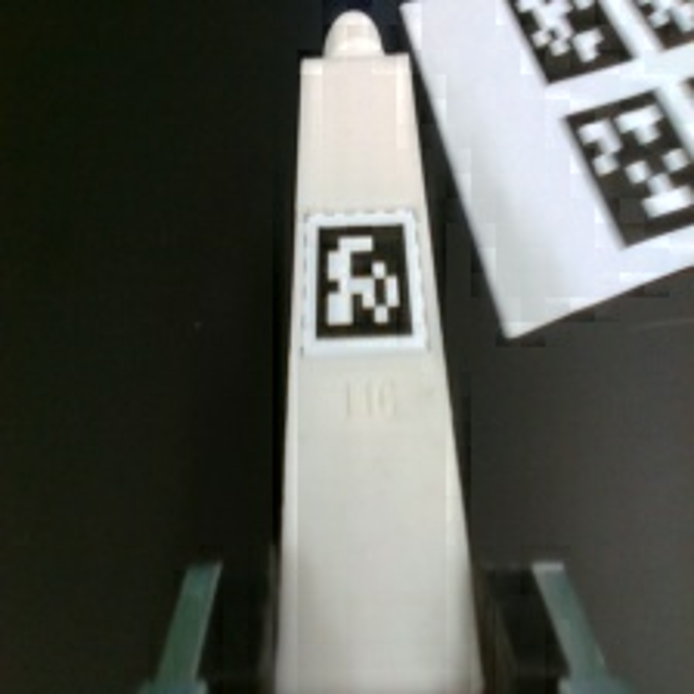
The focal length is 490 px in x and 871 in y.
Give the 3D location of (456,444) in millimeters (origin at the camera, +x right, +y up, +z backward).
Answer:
(34, -19, -161)

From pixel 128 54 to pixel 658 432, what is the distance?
251mm

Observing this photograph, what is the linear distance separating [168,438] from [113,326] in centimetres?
4.0

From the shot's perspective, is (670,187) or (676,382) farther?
(670,187)

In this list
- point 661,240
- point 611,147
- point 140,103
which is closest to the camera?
point 661,240

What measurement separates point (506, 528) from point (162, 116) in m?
0.182

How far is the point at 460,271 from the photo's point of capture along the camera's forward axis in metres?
0.188

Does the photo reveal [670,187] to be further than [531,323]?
Yes

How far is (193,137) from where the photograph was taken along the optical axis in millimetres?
223

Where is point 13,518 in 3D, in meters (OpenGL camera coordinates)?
(-0.108, -0.032, -0.156)

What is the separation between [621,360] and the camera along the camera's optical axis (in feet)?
0.559

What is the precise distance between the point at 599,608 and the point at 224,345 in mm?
130

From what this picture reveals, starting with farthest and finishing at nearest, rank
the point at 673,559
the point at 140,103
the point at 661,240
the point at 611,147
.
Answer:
the point at 140,103, the point at 611,147, the point at 661,240, the point at 673,559

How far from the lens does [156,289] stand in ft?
0.622

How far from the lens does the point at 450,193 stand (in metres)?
0.204

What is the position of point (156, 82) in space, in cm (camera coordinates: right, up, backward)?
(-9.5, 7.1, -24.0)

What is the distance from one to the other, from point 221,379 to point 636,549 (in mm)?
136

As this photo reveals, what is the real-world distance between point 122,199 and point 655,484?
0.209 metres

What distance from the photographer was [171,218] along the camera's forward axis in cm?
20.4

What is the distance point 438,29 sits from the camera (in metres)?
0.248

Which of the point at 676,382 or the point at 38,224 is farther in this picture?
the point at 38,224

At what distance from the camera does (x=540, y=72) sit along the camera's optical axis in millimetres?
231

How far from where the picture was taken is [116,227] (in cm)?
20.3
